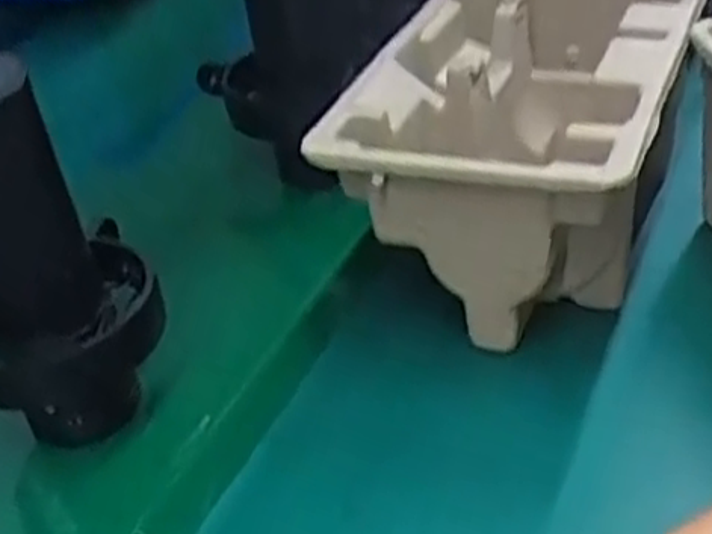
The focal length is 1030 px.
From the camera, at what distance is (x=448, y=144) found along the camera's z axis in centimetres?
51.2

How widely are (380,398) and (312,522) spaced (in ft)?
0.221

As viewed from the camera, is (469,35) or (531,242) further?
(469,35)

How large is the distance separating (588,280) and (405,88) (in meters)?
0.128

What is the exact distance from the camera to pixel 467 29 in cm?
59.1

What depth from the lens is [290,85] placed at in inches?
24.67

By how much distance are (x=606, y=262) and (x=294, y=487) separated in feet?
0.600

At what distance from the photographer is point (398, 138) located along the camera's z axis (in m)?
0.477

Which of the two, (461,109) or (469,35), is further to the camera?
(469,35)

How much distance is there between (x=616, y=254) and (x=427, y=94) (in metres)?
0.120

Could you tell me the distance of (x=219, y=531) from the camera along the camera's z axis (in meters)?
0.483

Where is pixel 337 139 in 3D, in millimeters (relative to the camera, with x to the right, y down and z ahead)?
(-7, -54, 449)

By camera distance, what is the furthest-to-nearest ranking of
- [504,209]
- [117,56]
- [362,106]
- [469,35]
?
[117,56] > [469,35] > [362,106] > [504,209]

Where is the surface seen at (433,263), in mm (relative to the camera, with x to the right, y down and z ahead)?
(35, -1, 467)

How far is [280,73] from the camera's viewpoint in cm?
61.8

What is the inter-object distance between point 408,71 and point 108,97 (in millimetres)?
563

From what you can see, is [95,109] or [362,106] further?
[95,109]

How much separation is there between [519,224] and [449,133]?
95 millimetres

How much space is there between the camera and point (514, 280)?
1.504ft

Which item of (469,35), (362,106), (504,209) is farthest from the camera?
(469,35)

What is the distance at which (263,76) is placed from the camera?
616mm

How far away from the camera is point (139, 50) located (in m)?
0.993

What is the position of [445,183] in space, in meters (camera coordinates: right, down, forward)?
(0.037, -0.034, 0.431)
